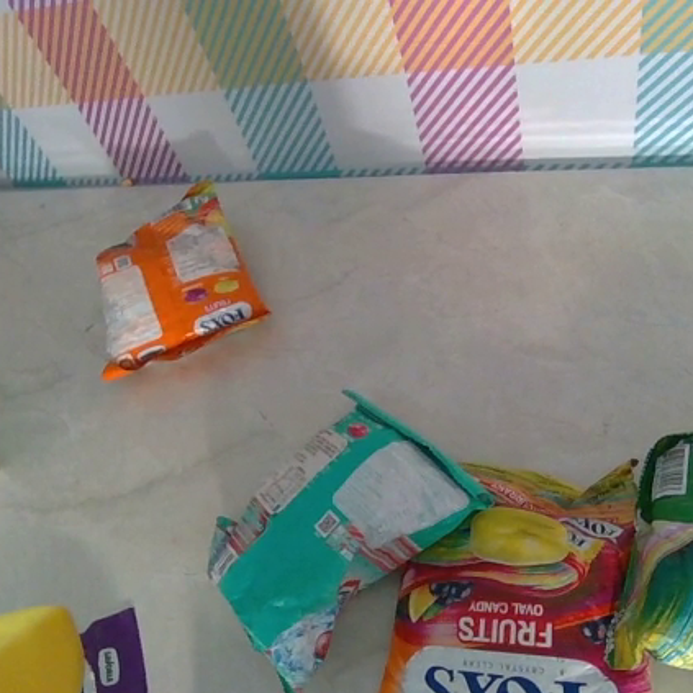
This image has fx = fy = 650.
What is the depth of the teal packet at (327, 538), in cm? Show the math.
Actual size ≈ 13.2 cm
Opposite edges: (243, 627), (422, 439)
Size in pixels = √((422 − 243)² + (627 − 439)²) = 260 px
Depth = focal length × actual size / size in pixels = 650 × 13.2 / 260 = 33.0 cm
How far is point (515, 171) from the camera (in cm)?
55.1
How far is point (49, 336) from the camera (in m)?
0.558
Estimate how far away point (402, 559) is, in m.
0.332
